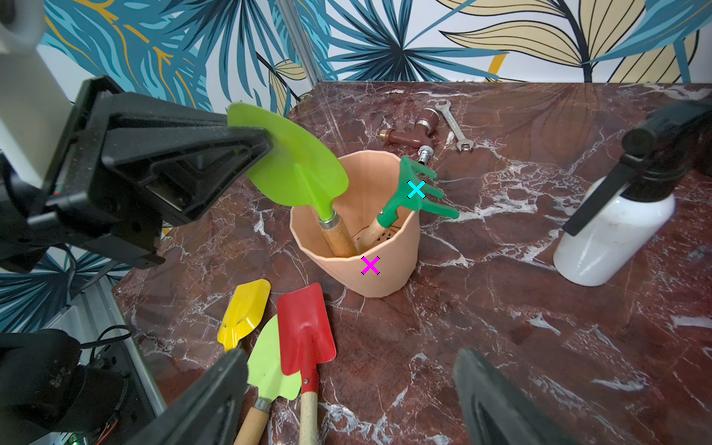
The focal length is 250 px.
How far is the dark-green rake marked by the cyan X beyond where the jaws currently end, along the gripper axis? 152 millimeters
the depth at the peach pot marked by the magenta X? 235 millimeters
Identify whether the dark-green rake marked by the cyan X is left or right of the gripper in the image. right
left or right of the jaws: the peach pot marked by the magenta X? right
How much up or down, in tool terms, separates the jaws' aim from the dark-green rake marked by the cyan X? up by 9 millimeters
